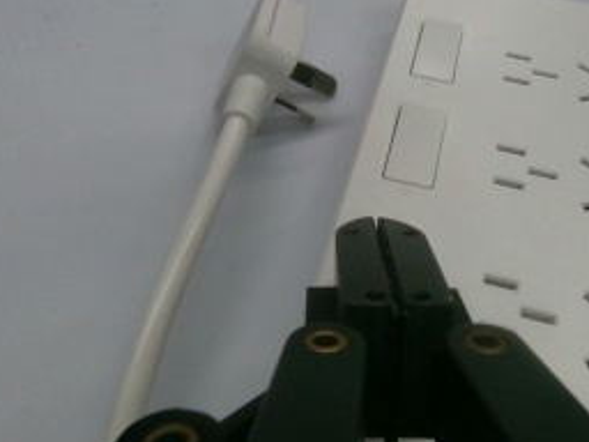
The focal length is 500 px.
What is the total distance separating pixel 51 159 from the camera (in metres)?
0.172

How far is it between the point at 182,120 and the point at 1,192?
6.2 centimetres

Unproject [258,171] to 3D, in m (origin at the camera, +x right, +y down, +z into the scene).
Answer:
(-0.012, -0.017, 0.170)

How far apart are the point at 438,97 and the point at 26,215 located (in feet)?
0.434

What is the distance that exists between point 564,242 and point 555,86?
6.1 cm

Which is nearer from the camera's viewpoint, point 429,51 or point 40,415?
point 40,415

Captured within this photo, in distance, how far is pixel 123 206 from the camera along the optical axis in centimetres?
16.1

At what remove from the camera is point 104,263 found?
149mm

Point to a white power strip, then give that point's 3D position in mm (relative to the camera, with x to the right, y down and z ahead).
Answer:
(539,155), at (70, -19, 139)

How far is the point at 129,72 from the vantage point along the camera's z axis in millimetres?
197

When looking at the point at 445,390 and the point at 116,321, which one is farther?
the point at 116,321

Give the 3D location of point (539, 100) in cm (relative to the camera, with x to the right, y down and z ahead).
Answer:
(7.7, -3.8, 15.2)

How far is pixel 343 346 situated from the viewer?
69 millimetres

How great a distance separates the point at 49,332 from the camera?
137 millimetres

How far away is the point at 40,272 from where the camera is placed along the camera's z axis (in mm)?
148

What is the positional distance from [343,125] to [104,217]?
0.087 meters

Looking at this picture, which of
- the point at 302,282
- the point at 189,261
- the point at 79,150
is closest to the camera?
the point at 189,261

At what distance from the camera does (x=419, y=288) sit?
79 millimetres
